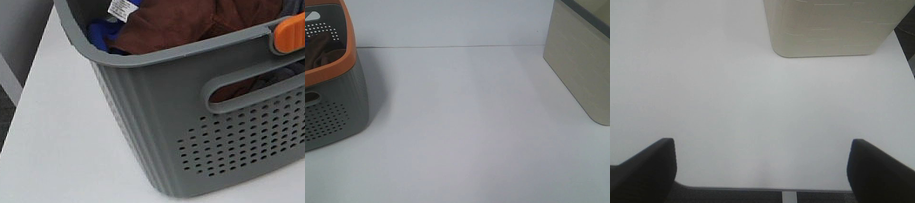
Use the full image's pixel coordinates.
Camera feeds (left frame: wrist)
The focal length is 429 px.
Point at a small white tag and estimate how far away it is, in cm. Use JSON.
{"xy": [120, 6], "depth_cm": 55.5}
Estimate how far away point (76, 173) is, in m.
0.461
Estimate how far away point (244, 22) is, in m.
0.456
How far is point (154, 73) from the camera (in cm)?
27.9
